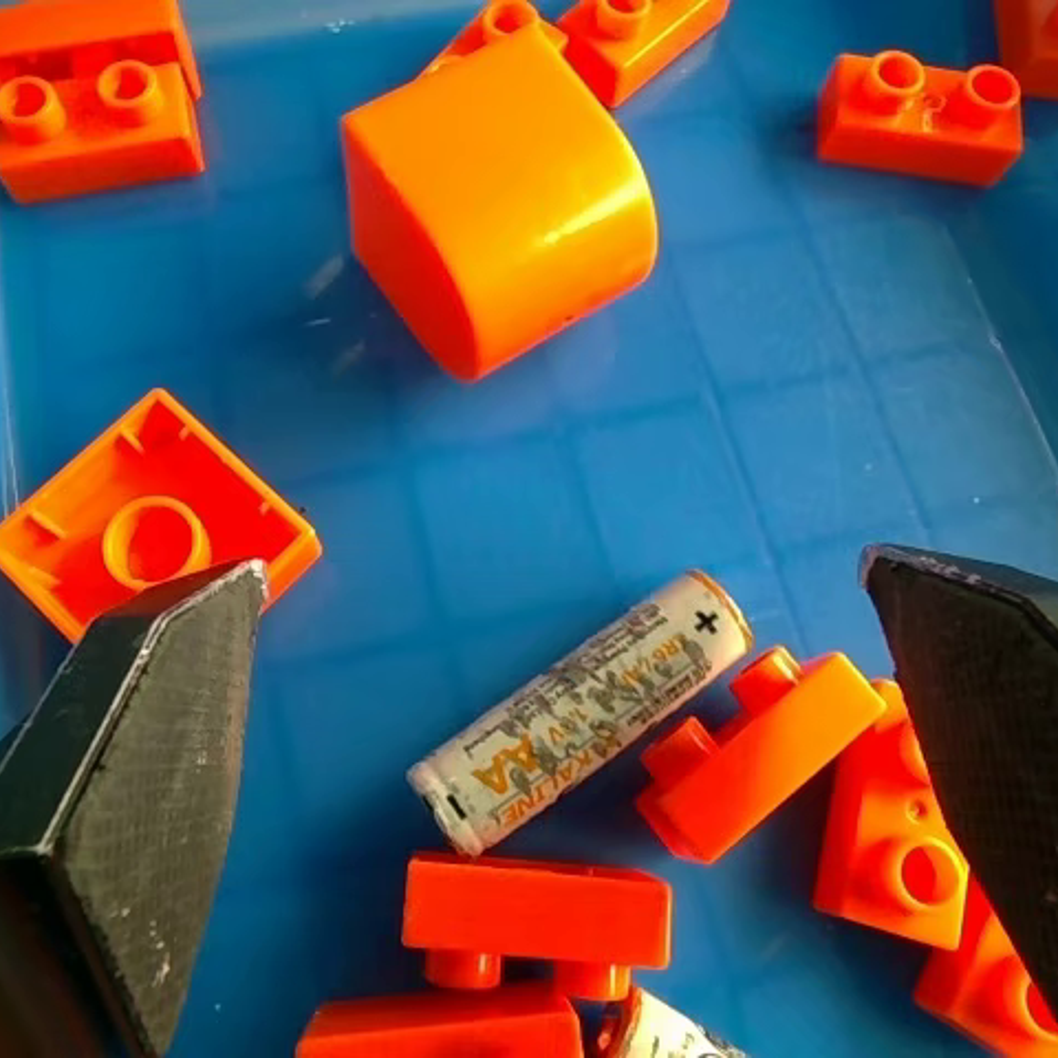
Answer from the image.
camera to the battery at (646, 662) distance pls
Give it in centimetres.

11.2 centimetres.

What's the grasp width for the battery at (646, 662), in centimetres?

1.4 centimetres.

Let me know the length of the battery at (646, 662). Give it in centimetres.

4.7 centimetres.

